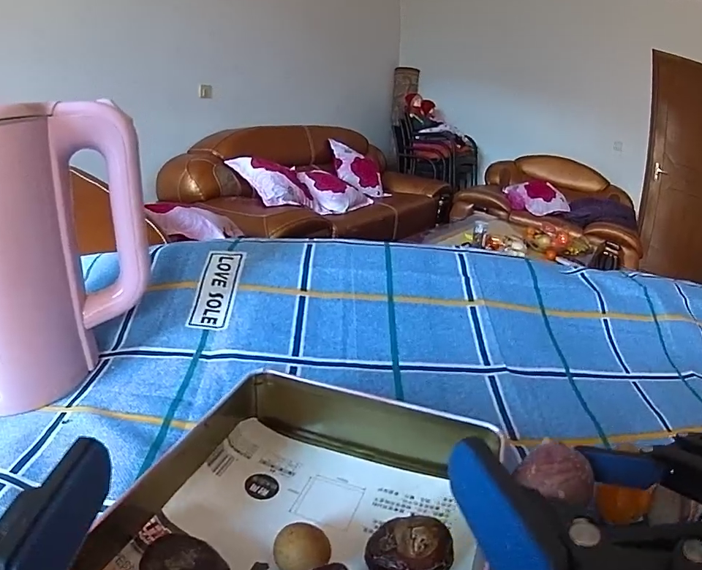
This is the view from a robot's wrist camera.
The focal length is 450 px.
The actual distance between the spot at pixel x=289, y=158 and the spot at pixel x=224, y=147 is close to 18.6 inches.
Of the two, the spot at pixel x=192, y=473 and the spot at pixel x=329, y=234, the farther is the spot at pixel x=329, y=234.
In this image, the depth of the spot at pixel x=224, y=147 is roughly 97.2 inches.
Straight-line distance, the spot at pixel x=192, y=473 to the spot at pixel x=329, y=234: 82.2 inches.
The range from the camera to the spot at pixel x=480, y=517 is 3.6 inches.
